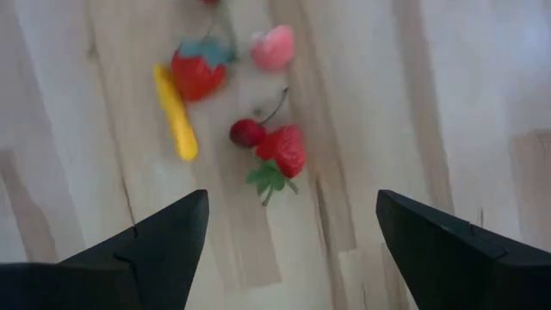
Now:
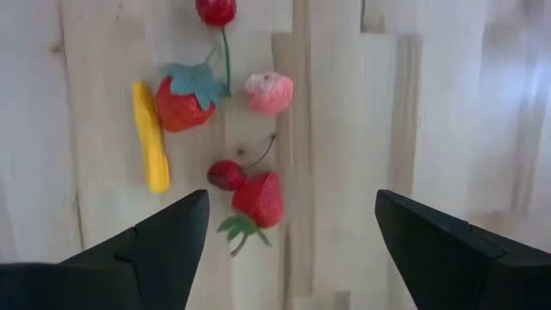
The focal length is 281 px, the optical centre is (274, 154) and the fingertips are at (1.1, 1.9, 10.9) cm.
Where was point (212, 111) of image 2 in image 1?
[222, 72]
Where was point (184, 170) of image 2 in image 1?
[209, 137]
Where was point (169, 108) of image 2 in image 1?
[183, 73]
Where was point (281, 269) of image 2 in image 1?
[318, 220]
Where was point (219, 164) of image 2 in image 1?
[237, 124]
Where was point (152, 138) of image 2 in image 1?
[176, 109]
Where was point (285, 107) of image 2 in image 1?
[290, 56]
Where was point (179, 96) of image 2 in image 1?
[188, 60]
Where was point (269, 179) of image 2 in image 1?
[288, 128]
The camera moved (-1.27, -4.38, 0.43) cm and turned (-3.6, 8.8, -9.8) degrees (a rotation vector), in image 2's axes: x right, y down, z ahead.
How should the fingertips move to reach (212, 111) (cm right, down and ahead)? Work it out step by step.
Same point in image 1: (222, 72)
Lens distortion: small
With the camera's turn undone = (222, 72) rotated by (3.6, -8.8, 9.8) degrees = (192, 37)
Parallax in y = 37 - 111 = -74 px
Pixels from centre = 37 - 154 = -117 px
Depth = (focal length * move down - pixels from centre * move ahead) / parallax = (281 * (-4.38) - (-117) * 0.43) / (-74) = (-1230.78 - (-50.31)) / (-74) = -1180.47 / (-74) = 16.0 cm
Right of the camera = (x - centre x) * depth / focal length = (212 - 274) * 16.0 / 281 = -3.5 cm
Down from the camera = (y - centre y) * depth / focal length = (111 - 154) * 16.0 / 281 = -2.4 cm
From the fingertips = (right, down, depth) - fingertips = (-3.5, -2.4, 16.0) - (1.1, 1.9, 10.9) = (-4.6, -4.3, 5.1) cm
Is that point where the fingertips would close? no
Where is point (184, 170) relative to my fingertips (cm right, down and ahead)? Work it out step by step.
Same point in image 1: (209, 137)
Lens distortion: small
With the camera's turn undone = (209, 137) rotated by (3.6, -8.8, 9.8) degrees = (167, 103)
Parallax in y = 103 - 170 = -67 px
Pixels from centre = 103 - 154 = -51 px
Depth = (focal length * move down - pixels from centre * move ahead) / parallax = (281 * (-4.38) - (-51) * 0.43) / (-67) = (-1230.78 - (-21.93)) / (-67) = -1208.85 / (-67) = 18.0 cm
Right of the camera = (x - centre x) * depth / focal length = (184 - 274) * 18.0 / 281 = -5.8 cm
Down from the camera = (y - centre y) * depth / focal length = (170 - 154) * 18.0 / 281 = 1.0 cm
From the fingertips = (right, down, depth) - fingertips = (-5.8, 1.0, 18.0) - (1.1, 1.9, 10.9) = (-6.9, -0.9, 7.1) cm
Is that point where the fingertips would close? no
